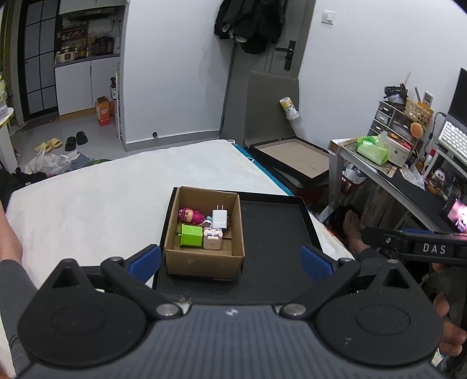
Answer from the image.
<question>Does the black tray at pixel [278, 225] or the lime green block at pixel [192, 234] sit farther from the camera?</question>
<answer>the black tray</answer>
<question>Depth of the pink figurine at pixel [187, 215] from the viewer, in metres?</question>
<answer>0.541 metres</answer>
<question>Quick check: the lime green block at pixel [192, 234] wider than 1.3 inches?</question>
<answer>yes</answer>
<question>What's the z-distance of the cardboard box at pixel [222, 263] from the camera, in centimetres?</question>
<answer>40.6 centimetres</answer>
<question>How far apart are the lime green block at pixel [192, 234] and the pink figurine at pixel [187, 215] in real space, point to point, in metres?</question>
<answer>0.077 metres</answer>
